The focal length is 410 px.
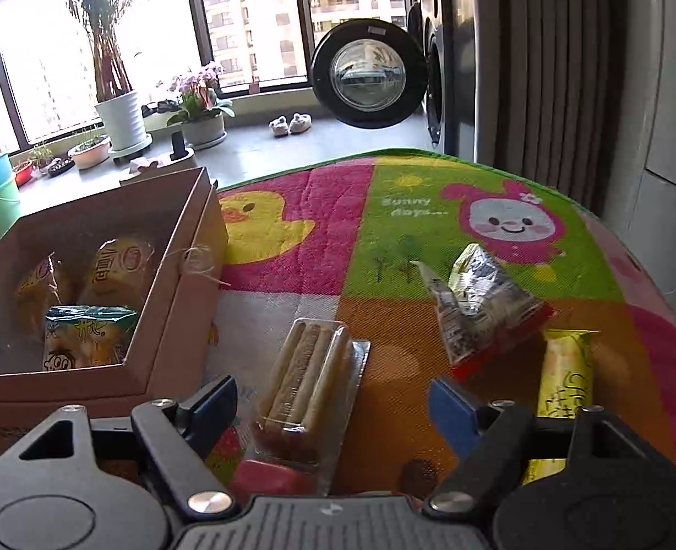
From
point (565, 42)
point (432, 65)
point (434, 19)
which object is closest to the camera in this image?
point (565, 42)

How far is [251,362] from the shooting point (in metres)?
0.23

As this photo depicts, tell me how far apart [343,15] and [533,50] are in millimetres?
1984

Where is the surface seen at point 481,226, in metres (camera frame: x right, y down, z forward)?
(0.112, -0.038, 0.306)

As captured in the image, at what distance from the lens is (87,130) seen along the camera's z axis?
2.71 meters

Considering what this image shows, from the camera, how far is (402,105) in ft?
5.53

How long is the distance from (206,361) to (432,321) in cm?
13.7

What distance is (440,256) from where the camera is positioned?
0.935 feet

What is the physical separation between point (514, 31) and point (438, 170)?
487 mm

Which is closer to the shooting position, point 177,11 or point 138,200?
point 138,200

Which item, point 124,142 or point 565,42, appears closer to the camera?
point 565,42

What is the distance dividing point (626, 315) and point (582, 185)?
2.313 ft

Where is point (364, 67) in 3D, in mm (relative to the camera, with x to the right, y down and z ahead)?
(119, -912, 1646)

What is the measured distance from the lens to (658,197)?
554mm

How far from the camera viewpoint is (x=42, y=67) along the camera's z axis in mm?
2388

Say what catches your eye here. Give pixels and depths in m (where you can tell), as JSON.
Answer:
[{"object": "yellow bar", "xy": [566, 376], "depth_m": 0.168}, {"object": "biscuit pack", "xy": [307, 387]}, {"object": "play mat", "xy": [381, 243], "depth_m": 0.307}, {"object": "silver-and-red wrapper", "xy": [480, 309], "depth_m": 0.206}, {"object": "yellow duck", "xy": [266, 227], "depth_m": 0.349}]

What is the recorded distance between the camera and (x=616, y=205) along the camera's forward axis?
2.296ft

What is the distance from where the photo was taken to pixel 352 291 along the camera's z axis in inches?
10.56
